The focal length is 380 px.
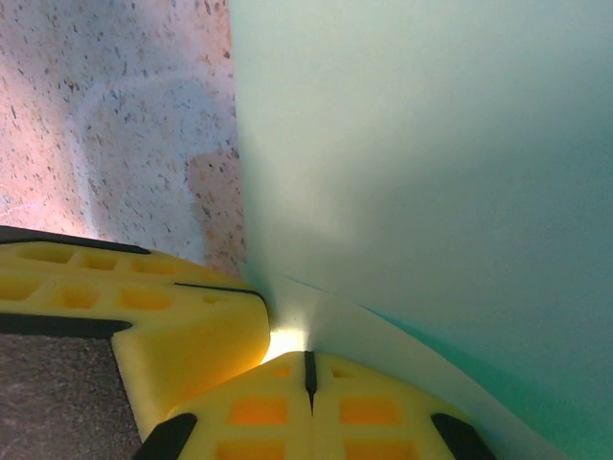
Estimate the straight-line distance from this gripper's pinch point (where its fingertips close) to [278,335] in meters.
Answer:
0.013

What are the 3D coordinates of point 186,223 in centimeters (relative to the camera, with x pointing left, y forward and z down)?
(3.5, 10.8, -0.3)

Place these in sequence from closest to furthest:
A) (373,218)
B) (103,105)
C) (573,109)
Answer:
(573,109) < (373,218) < (103,105)

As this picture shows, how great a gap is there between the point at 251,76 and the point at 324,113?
19 mm

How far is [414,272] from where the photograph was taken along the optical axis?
2.66 inches

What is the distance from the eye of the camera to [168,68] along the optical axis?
3.51 inches

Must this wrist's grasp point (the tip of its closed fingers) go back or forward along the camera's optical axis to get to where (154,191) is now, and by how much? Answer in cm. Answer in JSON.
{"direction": "forward", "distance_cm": 1.9}

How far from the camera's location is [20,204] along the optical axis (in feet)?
0.656

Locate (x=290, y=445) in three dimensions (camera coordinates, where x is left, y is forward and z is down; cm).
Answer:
(0.3, 5.4, 3.1)

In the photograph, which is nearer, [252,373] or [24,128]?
[252,373]

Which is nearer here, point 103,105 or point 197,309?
point 197,309

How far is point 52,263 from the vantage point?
0.082 m

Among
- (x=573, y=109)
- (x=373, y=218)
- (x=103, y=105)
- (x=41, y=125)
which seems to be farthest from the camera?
(x=41, y=125)

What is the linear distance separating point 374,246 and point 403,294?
0.034ft

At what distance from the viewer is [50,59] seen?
0.405ft

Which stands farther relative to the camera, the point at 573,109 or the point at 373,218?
the point at 373,218

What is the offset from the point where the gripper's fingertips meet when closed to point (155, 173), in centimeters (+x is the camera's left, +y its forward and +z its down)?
(4.6, 1.5, -5.2)

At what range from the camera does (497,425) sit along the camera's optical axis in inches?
2.64

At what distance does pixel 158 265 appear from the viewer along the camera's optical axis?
0.096 meters

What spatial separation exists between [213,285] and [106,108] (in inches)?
2.64

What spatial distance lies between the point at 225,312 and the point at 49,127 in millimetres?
119

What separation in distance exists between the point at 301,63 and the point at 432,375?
63 mm

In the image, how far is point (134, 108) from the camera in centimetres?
10.4

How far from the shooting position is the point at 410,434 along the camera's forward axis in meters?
0.057

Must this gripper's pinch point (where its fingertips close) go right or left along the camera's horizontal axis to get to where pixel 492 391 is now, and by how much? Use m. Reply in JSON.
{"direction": "right", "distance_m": 0.031}

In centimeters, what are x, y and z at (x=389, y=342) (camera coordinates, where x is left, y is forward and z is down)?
(-1.6, 7.6, 2.2)

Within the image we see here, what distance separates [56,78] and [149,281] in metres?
0.090
